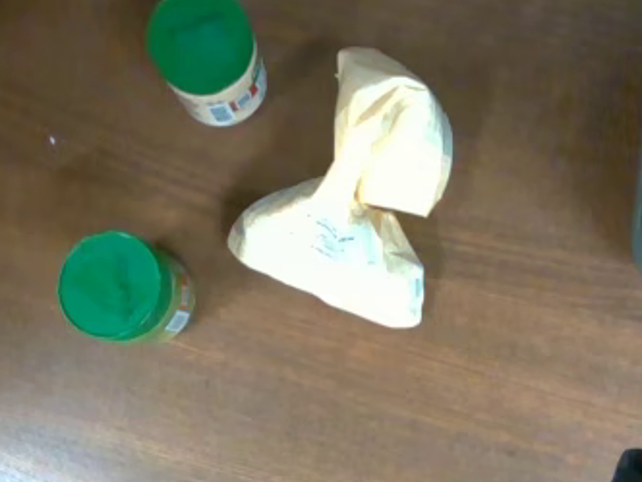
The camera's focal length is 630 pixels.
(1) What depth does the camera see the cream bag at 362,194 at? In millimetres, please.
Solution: The depth is 403 mm.
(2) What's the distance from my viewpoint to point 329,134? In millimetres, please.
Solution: Looks like 469 mm.
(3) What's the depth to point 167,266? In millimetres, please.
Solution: 389 mm from the camera.
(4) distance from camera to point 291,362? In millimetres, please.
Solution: Close to 436 mm.
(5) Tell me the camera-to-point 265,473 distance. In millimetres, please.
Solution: 421 mm from the camera.
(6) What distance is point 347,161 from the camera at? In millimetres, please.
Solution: About 392 mm.
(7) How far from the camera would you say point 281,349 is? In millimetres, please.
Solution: The camera is 438 mm from point 281,349.
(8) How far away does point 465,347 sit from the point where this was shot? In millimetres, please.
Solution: Around 428 mm.
